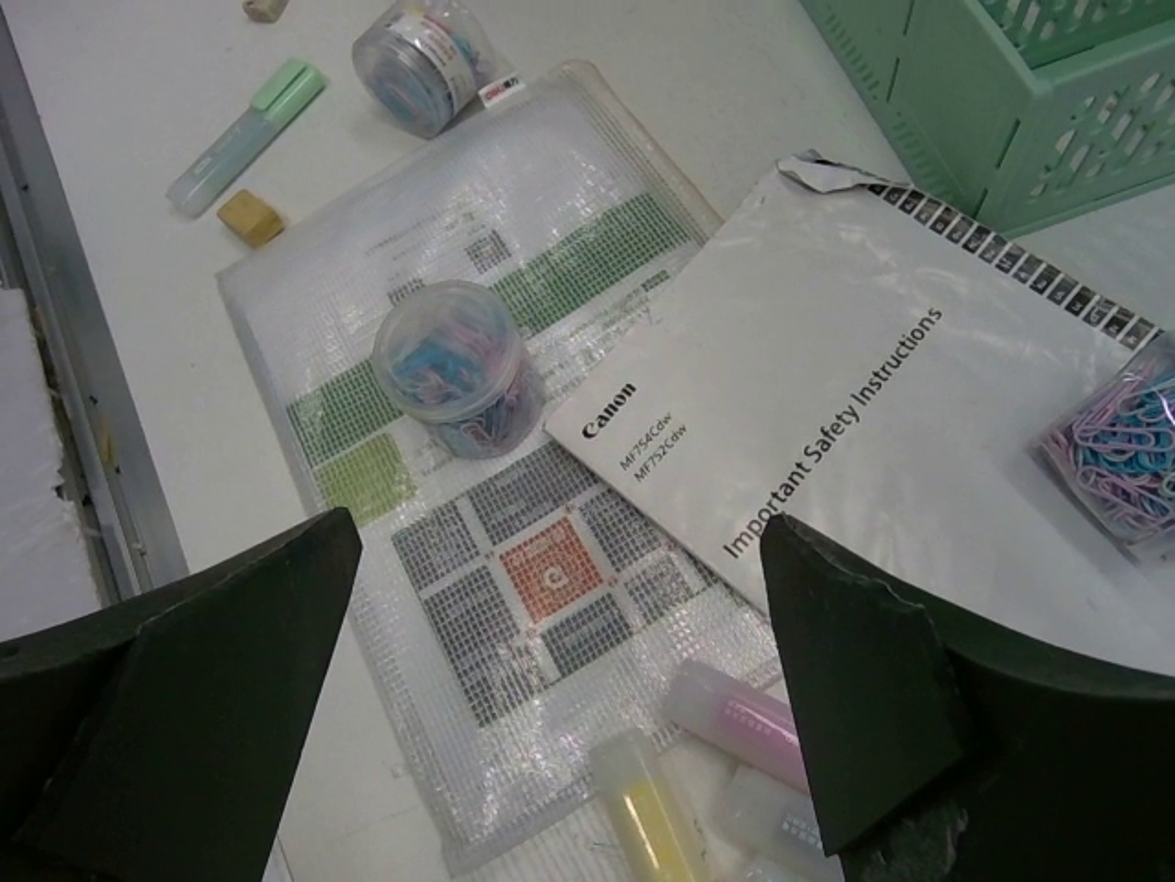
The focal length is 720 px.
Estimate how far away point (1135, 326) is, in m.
0.274
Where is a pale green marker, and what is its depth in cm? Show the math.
Location: (296, 83)
Edge pixels: (175, 207), (313, 67)
Size in the image = √((313 - 175)² + (207 - 67)²) = 197 px
True size ≈ 11.8 cm
Distance = focal length × true size / size in the image = 720 × 11.8 / 197 = 43.1 cm
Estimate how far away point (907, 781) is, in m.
0.084
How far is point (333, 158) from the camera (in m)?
0.415
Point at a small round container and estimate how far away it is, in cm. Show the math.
Location: (450, 359)
Edge pixels: (417, 293), (497, 454)
Size in the image = √((497 - 417)² + (454 - 293)²) = 180 px
True size ≈ 7.6 cm
Distance = focal length × true size / size in the image = 720 × 7.6 / 180 = 30.4 cm
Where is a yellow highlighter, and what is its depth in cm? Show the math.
Location: (654, 831)
Edge pixels: (614, 829), (676, 803)
Size in the image = √((676 - 614)² + (829 - 803)²) = 67 px
True size ≈ 2.4 cm
Distance = focal length × true size / size in the image = 720 × 2.4 / 67 = 25.8 cm
